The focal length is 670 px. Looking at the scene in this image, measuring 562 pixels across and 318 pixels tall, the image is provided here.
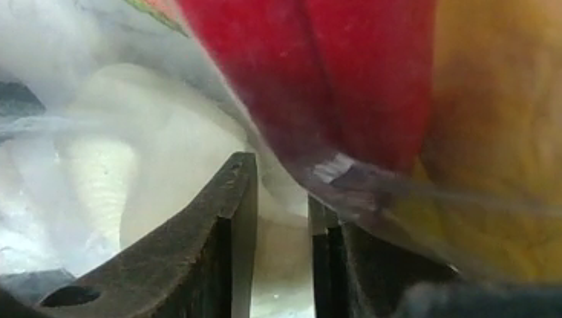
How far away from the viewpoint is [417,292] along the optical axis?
0.036 meters

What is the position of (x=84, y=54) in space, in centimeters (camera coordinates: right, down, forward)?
(-5.4, -2.9, 18.5)

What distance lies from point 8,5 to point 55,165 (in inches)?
2.08

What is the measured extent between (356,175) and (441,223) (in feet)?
0.069

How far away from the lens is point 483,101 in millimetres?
134

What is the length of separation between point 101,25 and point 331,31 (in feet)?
0.246

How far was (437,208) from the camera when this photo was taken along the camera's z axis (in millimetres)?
144

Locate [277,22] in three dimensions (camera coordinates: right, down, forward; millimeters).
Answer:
(-1, -28, 133)

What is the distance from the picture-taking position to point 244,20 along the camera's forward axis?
0.136 meters

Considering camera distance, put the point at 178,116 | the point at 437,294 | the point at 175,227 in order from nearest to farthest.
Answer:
the point at 437,294, the point at 175,227, the point at 178,116

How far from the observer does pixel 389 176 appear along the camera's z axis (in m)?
0.148

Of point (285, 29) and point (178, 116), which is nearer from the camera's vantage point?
point (285, 29)

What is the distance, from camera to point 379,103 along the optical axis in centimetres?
14.1

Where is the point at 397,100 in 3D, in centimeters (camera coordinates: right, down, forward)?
(2.5, -1.3, 14.0)

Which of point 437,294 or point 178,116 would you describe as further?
point 178,116

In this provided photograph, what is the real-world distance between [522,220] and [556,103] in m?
0.028

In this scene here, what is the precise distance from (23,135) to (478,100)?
141 millimetres

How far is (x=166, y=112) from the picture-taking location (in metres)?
0.179

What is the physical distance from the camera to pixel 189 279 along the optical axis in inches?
3.24

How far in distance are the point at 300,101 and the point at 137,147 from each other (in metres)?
0.065

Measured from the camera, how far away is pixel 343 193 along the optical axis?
11.9cm

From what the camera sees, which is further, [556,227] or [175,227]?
[556,227]

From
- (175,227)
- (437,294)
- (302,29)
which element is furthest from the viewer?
(302,29)
